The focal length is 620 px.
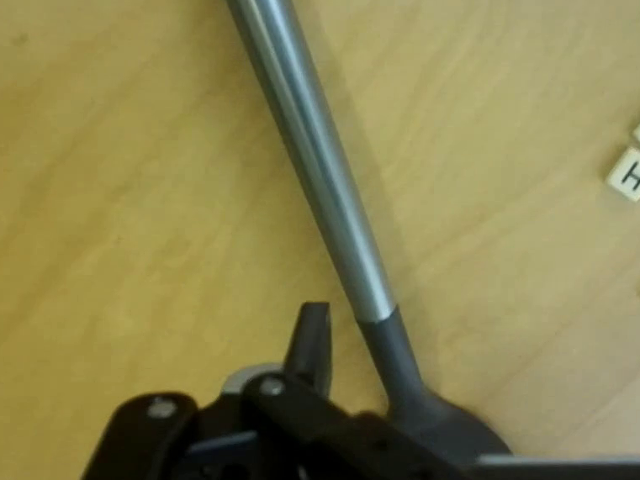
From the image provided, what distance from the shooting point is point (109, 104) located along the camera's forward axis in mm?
242

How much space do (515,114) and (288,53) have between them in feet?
0.33

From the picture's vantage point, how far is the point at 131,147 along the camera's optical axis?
0.25 metres

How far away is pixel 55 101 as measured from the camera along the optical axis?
241mm

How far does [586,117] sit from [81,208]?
21.3cm

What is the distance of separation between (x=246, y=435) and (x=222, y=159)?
157 millimetres

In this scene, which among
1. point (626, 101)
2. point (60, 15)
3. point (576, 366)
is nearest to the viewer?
point (60, 15)

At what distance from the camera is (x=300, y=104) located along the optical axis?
0.729 ft

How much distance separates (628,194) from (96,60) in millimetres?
228

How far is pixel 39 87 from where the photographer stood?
239 mm

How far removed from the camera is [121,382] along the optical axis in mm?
284

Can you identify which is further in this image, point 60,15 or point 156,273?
point 156,273

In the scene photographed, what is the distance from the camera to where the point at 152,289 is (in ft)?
0.89

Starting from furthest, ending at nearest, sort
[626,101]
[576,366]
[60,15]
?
[576,366] → [626,101] → [60,15]

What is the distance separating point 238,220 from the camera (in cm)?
26.2

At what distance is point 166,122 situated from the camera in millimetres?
246

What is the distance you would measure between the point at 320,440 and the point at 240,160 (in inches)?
6.89

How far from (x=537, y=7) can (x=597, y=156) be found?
71 mm

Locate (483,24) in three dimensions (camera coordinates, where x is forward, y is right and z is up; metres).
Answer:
(0.242, 0.066, 0.086)

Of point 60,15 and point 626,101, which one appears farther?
point 626,101

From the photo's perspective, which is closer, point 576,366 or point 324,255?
point 324,255

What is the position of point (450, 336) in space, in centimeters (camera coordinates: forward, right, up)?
(29.1, 6.3, -4.6)

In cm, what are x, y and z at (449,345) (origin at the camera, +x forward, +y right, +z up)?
(29.2, 6.3, -5.1)
